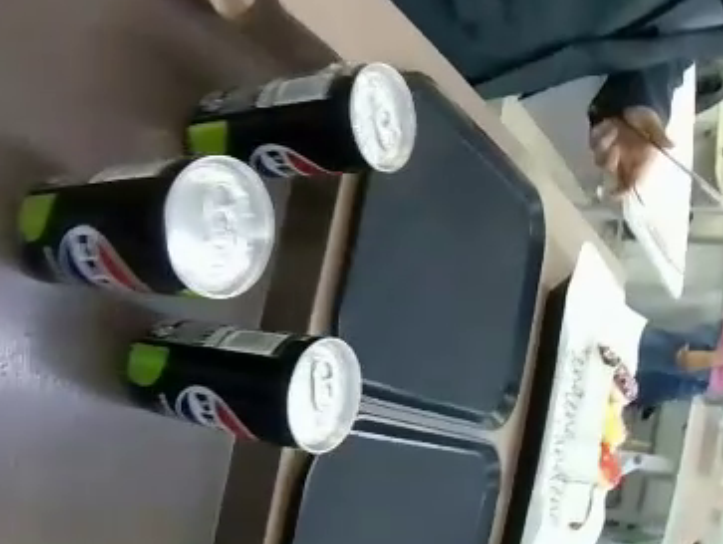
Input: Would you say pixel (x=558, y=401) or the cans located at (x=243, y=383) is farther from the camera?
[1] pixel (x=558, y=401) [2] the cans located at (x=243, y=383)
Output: 1
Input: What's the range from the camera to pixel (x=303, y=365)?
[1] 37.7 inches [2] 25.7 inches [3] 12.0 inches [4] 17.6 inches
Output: 3
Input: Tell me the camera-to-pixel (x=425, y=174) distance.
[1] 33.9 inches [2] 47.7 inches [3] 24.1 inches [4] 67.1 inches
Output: 3
